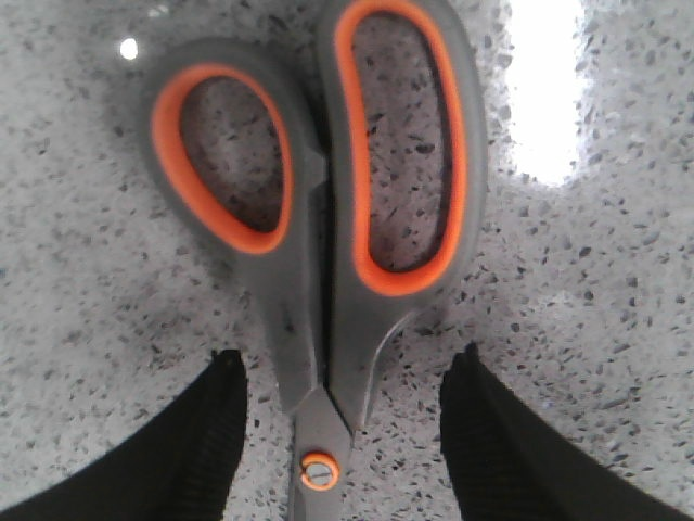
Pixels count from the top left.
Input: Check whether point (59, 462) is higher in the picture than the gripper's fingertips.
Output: No.
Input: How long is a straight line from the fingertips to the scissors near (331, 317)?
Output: 20 millimeters from the fingertips.
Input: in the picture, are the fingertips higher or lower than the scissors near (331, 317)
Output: The fingertips are lower in the picture.
